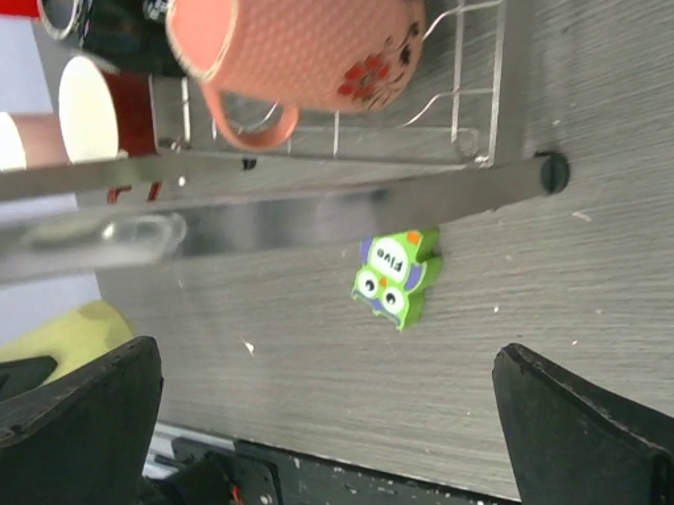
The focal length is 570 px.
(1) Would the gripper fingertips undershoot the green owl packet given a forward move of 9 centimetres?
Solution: yes
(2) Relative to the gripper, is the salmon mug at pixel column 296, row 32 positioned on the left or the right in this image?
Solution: left
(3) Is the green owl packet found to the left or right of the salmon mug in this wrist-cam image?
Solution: right
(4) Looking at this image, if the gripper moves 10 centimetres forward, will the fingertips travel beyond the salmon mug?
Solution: no
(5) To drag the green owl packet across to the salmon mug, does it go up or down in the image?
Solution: up
